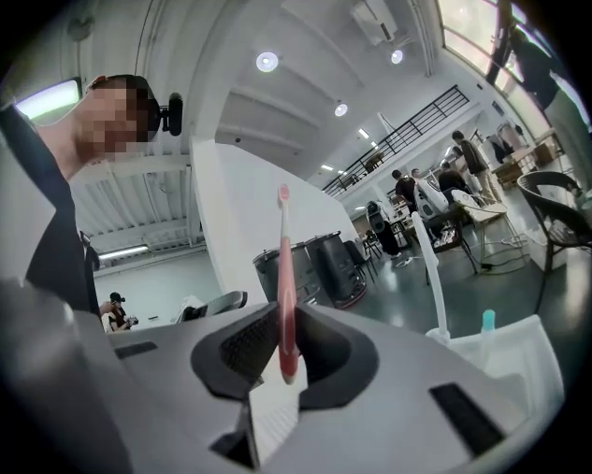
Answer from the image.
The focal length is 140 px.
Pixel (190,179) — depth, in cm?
The depth is 153.4 cm.
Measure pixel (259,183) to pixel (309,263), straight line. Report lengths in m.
They're about 1.869 m apart.
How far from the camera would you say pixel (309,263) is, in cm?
The camera is 148.5 cm from pixel (309,263).
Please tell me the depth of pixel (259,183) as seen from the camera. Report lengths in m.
2.542 m or so.
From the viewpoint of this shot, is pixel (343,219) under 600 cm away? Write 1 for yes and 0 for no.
1
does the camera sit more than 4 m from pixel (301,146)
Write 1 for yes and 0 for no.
1
